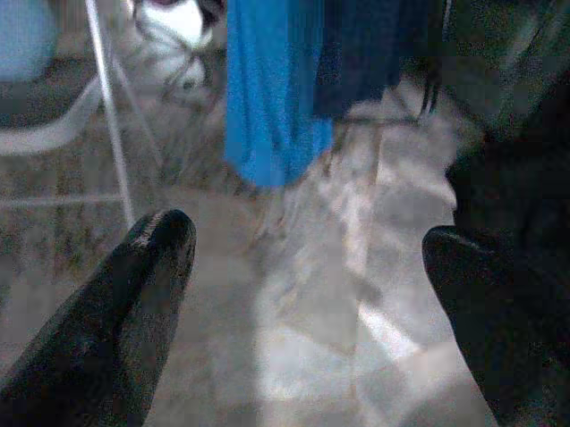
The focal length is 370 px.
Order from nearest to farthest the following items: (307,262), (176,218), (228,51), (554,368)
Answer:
(554,368) < (176,218) < (228,51) < (307,262)

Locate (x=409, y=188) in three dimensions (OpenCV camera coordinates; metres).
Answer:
(0.374, -0.074, 1.082)

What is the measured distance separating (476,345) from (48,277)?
100.1 centimetres

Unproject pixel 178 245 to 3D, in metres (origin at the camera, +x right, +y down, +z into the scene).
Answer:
(-0.026, 0.008, 0.087)

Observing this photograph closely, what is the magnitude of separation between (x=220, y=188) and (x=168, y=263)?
1.015 m

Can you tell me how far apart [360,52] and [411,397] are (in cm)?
67.6

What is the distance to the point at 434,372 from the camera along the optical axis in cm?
74.1

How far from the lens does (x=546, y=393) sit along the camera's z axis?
0.059 metres

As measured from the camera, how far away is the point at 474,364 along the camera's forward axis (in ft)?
0.258

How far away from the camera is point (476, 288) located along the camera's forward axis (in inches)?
3.05

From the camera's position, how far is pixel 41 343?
55 millimetres

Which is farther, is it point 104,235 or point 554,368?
point 104,235

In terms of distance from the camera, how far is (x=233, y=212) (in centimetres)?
101.3

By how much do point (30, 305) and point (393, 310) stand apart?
0.827 metres

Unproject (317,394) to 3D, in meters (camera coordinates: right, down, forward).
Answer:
(0.063, 0.357, 0.707)

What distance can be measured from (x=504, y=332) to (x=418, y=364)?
779 millimetres

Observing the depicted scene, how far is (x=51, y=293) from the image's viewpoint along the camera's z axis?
2.748 ft

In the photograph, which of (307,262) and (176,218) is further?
(307,262)

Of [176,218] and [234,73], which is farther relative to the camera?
[234,73]

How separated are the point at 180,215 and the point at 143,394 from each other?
1.67 inches

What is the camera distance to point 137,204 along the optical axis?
1027 mm

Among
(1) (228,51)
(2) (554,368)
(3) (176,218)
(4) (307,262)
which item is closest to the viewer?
(2) (554,368)

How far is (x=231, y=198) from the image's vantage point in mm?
1049
